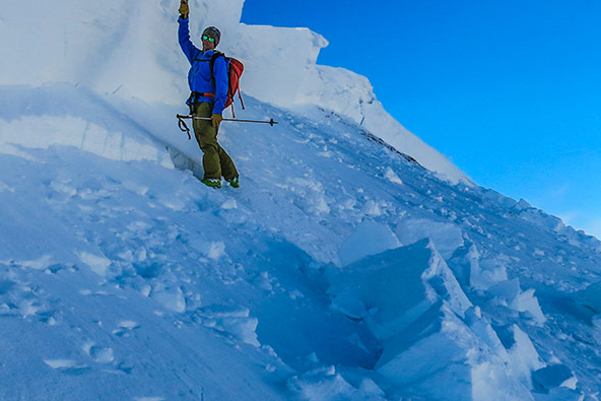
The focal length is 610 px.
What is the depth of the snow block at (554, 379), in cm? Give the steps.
Edge pixels: (532, 381), (577, 378)
True size ≈ 31.7 cm
Apparent size = √((577 - 532)² + (381 - 378)²) = 45 px
Depth = focal length · true size / apparent size = 610 · 31.7 / 45 = 429.7 cm
